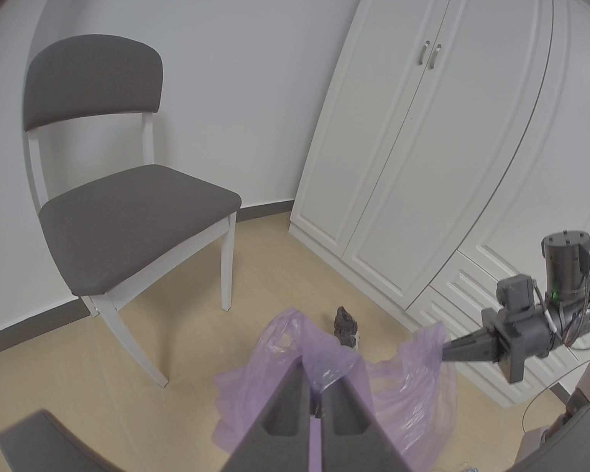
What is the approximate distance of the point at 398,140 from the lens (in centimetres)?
65.9

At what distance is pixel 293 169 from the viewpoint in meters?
1.270

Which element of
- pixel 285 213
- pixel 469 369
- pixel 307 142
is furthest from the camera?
pixel 285 213

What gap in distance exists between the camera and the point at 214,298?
70.8 centimetres

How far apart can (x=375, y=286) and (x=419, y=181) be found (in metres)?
0.510

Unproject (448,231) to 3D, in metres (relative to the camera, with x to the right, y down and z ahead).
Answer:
(0.552, -0.027, 0.594)

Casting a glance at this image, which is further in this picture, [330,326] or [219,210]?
[330,326]

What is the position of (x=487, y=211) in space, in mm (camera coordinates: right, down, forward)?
(637, -99, 483)

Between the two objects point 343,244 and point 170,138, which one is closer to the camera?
point 170,138

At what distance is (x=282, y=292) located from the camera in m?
0.822

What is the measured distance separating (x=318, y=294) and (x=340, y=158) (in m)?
0.622

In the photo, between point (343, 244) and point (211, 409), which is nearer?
point (211, 409)

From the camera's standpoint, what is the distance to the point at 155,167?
0.508m

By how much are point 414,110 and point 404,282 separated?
68.6 cm

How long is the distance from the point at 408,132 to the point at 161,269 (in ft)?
2.792

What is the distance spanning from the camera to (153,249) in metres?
0.265

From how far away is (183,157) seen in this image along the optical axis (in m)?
0.766

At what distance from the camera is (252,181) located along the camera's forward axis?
1.105 m

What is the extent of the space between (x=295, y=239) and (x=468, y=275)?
89.7 centimetres

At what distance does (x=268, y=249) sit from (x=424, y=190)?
0.778 m

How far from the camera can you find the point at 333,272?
1.022 metres

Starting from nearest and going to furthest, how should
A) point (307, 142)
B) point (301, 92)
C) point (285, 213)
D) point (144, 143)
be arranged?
point (144, 143), point (301, 92), point (307, 142), point (285, 213)

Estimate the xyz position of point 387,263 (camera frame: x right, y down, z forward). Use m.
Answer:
(0.401, 0.116, 0.803)
